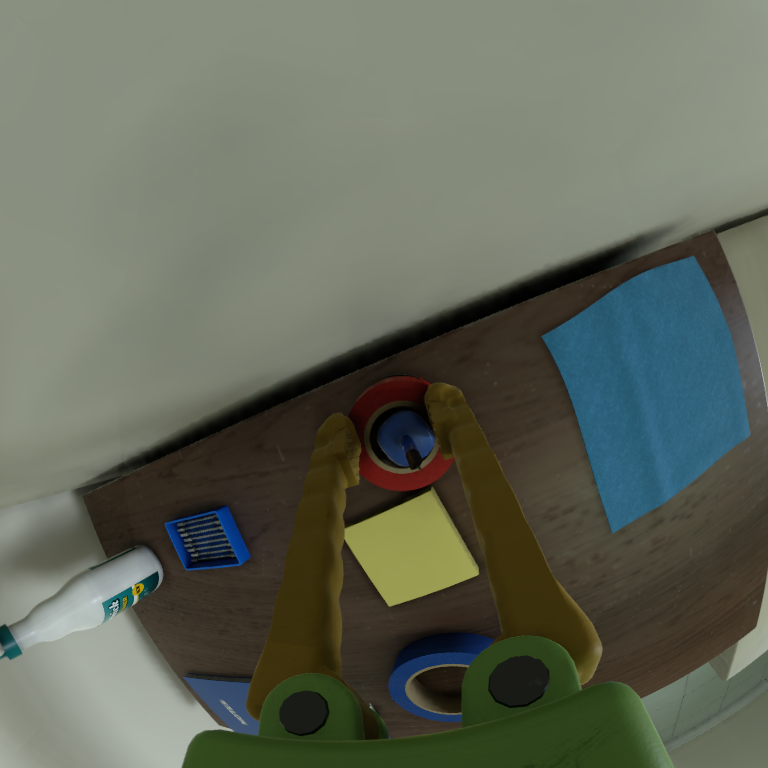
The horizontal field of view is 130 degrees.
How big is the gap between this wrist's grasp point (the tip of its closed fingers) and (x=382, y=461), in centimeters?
2.5

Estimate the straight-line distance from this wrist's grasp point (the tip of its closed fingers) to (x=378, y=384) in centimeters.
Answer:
2.2

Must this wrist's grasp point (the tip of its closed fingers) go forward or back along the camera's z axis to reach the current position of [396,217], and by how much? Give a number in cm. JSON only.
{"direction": "back", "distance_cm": 8.4}

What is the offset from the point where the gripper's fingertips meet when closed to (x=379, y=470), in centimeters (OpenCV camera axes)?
(-0.7, 2.7, 0.9)

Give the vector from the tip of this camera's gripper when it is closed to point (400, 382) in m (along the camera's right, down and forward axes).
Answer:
(0.004, -0.021, 0.002)

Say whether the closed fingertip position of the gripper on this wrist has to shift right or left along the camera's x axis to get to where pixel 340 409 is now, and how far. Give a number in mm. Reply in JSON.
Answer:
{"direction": "left", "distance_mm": 35}

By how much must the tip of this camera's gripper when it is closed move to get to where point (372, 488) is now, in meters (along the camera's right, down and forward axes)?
(-0.012, 0.055, 0.064)

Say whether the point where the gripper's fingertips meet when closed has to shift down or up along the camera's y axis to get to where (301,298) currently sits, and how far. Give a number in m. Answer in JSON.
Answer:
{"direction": "up", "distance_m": 0.052}

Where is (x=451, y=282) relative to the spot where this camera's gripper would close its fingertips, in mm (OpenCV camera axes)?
(32, -74, 2)

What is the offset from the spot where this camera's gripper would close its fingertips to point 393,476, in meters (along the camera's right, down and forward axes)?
(0.001, 0.031, 0.009)

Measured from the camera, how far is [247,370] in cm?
18.8

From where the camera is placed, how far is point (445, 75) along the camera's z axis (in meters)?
0.04

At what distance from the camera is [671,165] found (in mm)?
87

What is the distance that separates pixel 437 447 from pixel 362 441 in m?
0.04

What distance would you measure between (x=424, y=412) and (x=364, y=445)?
3.7 centimetres

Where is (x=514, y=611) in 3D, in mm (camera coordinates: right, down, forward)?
(24, 41, 49)

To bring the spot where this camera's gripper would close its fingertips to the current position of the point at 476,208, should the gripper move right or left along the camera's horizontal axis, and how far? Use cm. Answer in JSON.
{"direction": "right", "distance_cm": 2.6}

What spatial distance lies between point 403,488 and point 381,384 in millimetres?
59

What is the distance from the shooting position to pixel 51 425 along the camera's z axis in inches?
4.33

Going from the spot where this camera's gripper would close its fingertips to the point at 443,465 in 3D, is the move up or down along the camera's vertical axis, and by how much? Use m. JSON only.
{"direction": "down", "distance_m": 0.025}
